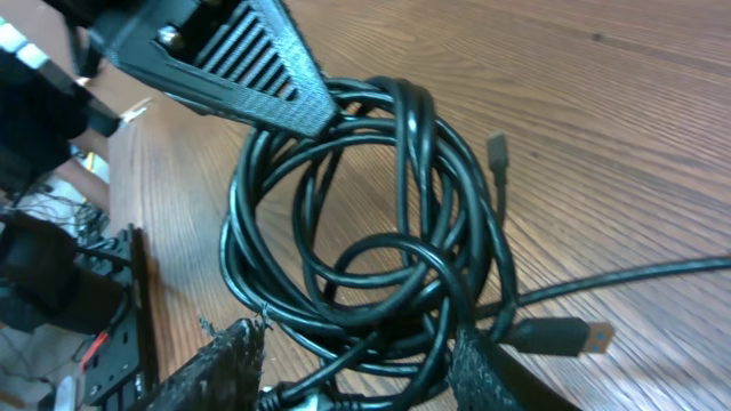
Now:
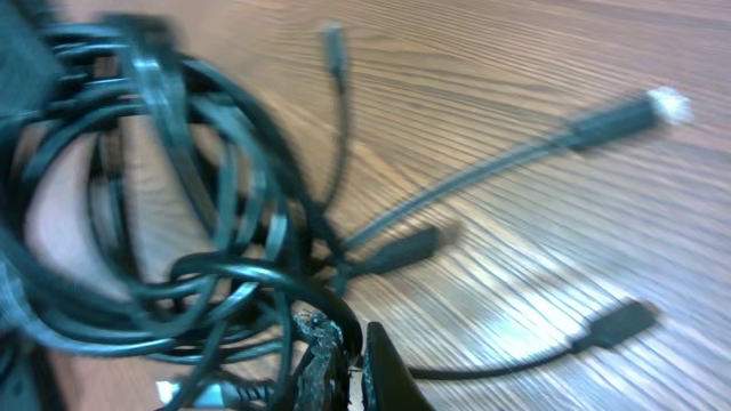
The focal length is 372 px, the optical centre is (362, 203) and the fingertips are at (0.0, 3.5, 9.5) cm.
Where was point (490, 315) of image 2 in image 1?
[594, 393]
